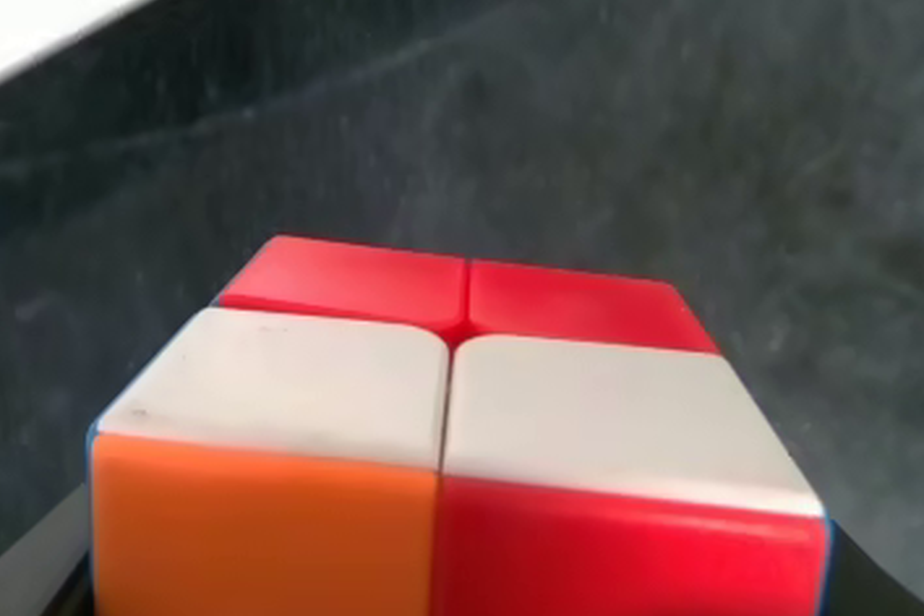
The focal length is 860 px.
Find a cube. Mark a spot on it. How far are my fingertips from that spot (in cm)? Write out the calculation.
Where the fingertips would meet: at (369, 445), depth ~ 9.9 cm
Cube: at (309, 434), depth ~ 6.8 cm
Ahead = object depth - fingertip depth = 6.8 - 9.9 = -3.1 cm
Right of the fingertips ~ -0.5 cm
Down from the fingertips ~ -1.1 cm
Distance = sqrt(ahead**2 + right**2 + down**2) = sqrt((-3.1)**2 + (-0.5)**2 + (-1.1)**2) = 3.3 cm
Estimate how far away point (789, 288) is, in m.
0.33
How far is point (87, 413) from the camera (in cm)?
34.3
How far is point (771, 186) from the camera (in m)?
0.34
